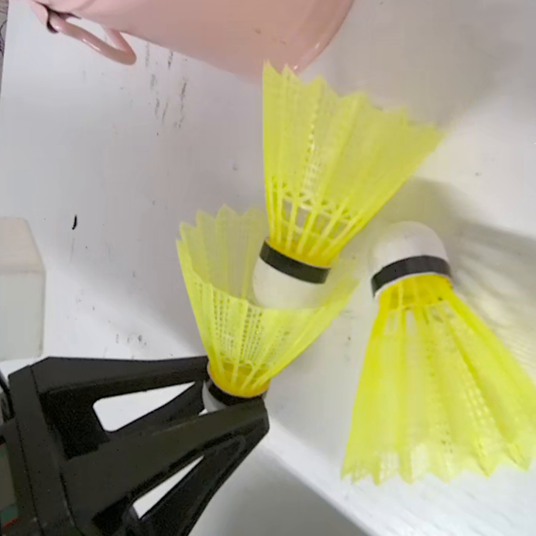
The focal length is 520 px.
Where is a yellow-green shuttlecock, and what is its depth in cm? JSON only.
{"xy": [255, 338], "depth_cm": 18.8}
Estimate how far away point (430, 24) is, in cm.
18.4
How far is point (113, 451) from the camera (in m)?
0.170
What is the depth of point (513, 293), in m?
0.165
